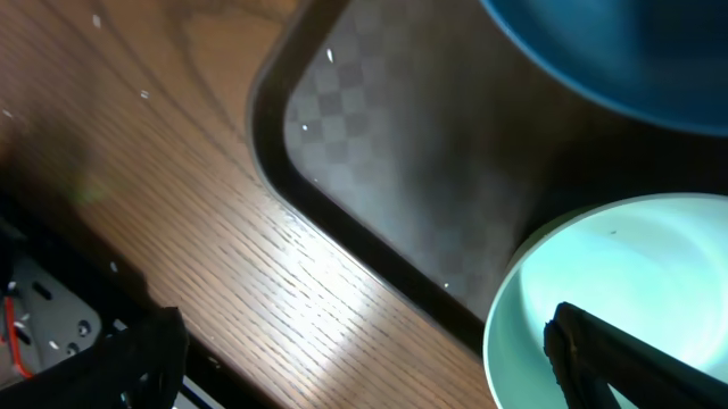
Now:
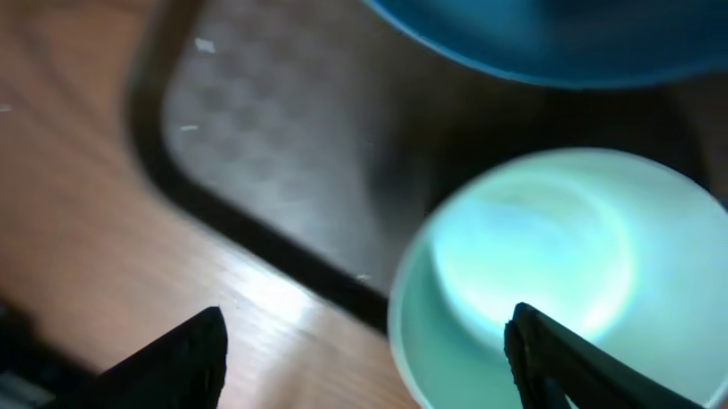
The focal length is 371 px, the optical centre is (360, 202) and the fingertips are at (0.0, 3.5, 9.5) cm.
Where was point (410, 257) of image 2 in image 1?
[506, 280]
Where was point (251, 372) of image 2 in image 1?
[323, 357]
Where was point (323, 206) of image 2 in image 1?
[415, 212]
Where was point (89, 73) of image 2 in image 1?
[224, 72]
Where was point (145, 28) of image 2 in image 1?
[278, 37]
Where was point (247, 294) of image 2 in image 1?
[330, 286]
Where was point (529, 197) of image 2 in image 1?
[632, 232]
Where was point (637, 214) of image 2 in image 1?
out of view
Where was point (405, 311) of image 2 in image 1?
[492, 330]
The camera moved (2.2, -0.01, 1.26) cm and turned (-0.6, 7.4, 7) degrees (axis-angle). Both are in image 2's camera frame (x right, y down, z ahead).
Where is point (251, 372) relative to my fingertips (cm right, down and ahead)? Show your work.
Same point in image 1: (323, 357)
Lens distortion: small
Without the rotation = (323, 357) rotated by (0.6, -7.4, -7) degrees = (294, 362)
Parallax in x = 294 − 251 = 43 px
Pixels from centre = 294 − 360 = -66 px
Depth = (focal length × move right − pixels from centre × move ahead) / parallax = (371 × 2.2 − (-66) × 1.26) / 43 = (816.2 − (-83.16)) / 43 = 899.36 / 43 = 20.9 cm
Right of the camera = (x − centre x) × depth / focal length = (251 − 360) × 20.9 / 371 = -6.1 cm
Down from the camera = (y − centre y) × depth / focal length = (372 − 202) × 20.9 / 371 = 9.6 cm
Offset = (right, down, depth) − fingertips = (-6.1, 9.6, 20.9) − (0.0, 3.5, 9.5) = (-6.1, 6.1, 11.4) cm
Between the fingers? no
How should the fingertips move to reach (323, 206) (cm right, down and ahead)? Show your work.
Same point in image 1: (415, 212)
Lens distortion: small
Without the rotation = (415, 212) rotated by (0.6, -7.4, -7) degrees = (367, 204)
Parallax in x = 367 − 323 = 44 px
Pixels from centre = 367 − 360 = 7 px
Depth = (focal length × move right − pixels from centre × move ahead) / parallax = (371 × 2.2 − 7 × 1.26) / 44 = (816.2 − 8.82) / 44 = 807.38 / 44 = 18.3 cm
Right of the camera = (x − centre x) × depth / focal length = (323 − 360) × 18.3 / 371 = -1.8 cm
Down from the camera = (y − centre y) × depth / focal length = (206 − 202) × 18.3 / 371 = 0.2 cm
Offset = (right, down, depth) − fingertips = (-1.8, 0.2, 18.3) − (0.0, 3.5, 9.5) = (-1.8, -3.3, 8.8) cm
Between the fingers? no
